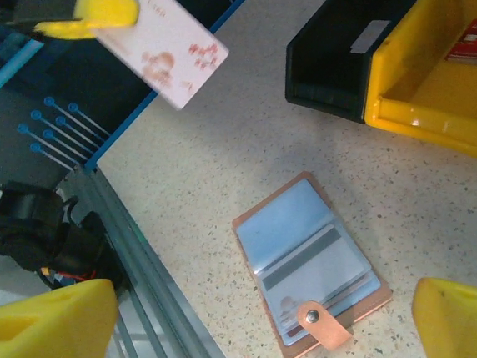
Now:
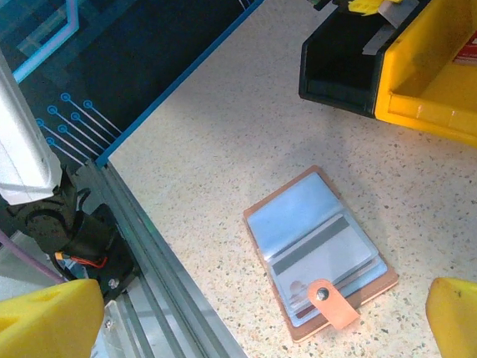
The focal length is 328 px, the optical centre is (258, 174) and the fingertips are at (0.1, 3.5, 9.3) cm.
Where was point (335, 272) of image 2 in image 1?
[328, 287]
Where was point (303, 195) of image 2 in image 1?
[293, 204]
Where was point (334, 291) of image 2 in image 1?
[325, 312]
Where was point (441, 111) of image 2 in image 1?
[434, 117]
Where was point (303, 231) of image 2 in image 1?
[293, 243]
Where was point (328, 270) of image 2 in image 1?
[320, 286]
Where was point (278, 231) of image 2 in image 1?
[268, 242]
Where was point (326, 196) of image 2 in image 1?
[317, 205]
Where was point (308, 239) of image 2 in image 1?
[298, 251]
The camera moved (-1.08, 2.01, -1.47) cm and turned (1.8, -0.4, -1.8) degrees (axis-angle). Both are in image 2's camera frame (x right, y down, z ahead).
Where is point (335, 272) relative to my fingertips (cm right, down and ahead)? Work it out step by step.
Same point in image 1: (328, 287)
Lens distortion: small
Corrected for the turn = (328, 287) rotated by (-1.8, 0.4, 1.8) degrees = (327, 301)
Disparity in y = 301 - 272 = 29 px
Pixels from centre = 301 - 174 = 127 px
Depth = (focal length * move down - pixels from centre * move ahead) / disparity = (328 * 2.01 - 127 * (-1.47)) / 29 = (659.28 - (-186.69)) / 29 = 845.97 / 29 = 29.2 cm
Right of the camera = (x - centre x) * depth / focal length = (335 - 258) * 29.2 / 328 = 6.9 cm
Down from the camera = (y - centre y) * depth / focal length = (272 - 174) * 29.2 / 328 = 8.7 cm
Offset = (right, down, depth) - fingertips = (6.9, 8.7, 29.2) - (0.1, 3.5, 9.3) = (6.8, 5.2, 19.9) cm
Between the fingers? no
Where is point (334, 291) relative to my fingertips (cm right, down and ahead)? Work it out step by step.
Same point in image 1: (325, 312)
Lens distortion: small
Corrected for the turn = (325, 312) rotated by (-1.8, 0.4, 1.8) degrees = (324, 327)
Disparity in y = 327 - 291 = 36 px
Pixels from centre = 327 - 174 = 153 px
Depth = (focal length * move down - pixels from centre * move ahead) / disparity = (328 * 2.01 - 153 * (-1.47)) / 36 = (659.28 - (-224.91)) / 36 = 884.19 / 36 = 24.6 cm
Right of the camera = (x - centre x) * depth / focal length = (334 - 258) * 24.6 / 328 = 5.7 cm
Down from the camera = (y - centre y) * depth / focal length = (291 - 174) * 24.6 / 328 = 8.8 cm
Offset = (right, down, depth) - fingertips = (5.7, 8.8, 24.6) - (0.1, 3.5, 9.3) = (5.6, 5.3, 15.3) cm
Between the fingers? no
